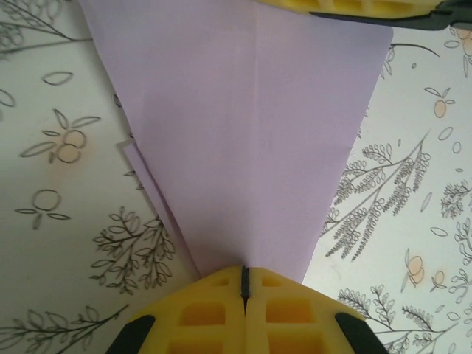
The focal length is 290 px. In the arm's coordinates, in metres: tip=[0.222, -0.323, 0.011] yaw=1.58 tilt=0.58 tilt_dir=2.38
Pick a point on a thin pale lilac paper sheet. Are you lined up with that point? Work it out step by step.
Thin pale lilac paper sheet: pixel (245, 94)
Where the gripper would land: (241, 280)
Error right in the picture ~ 0.002 m
Error up in the picture ~ 0.060 m
Picture right, in the arm's axes = (cos(yaw), sin(yaw)) = (cos(1.58), sin(1.58)) = (-0.009, 1.000)
Picture up, in the arm's axes = (-sin(yaw), cos(yaw)) = (-1.000, -0.009)
Move = error right * picture right + error up * picture up = 0.002 * (-0.009, 1.000) + 0.060 * (-1.000, -0.009) = (-0.060, 0.001) m
New position = tip + move = (0.222, -0.323) + (-0.060, 0.001) = (0.162, -0.322) m
Length of the move = sqrt((-0.060)**2 + 0.001**2) = 0.060 m
Lined up (within 0.02 m)? 0.060 >= 0.02, so no
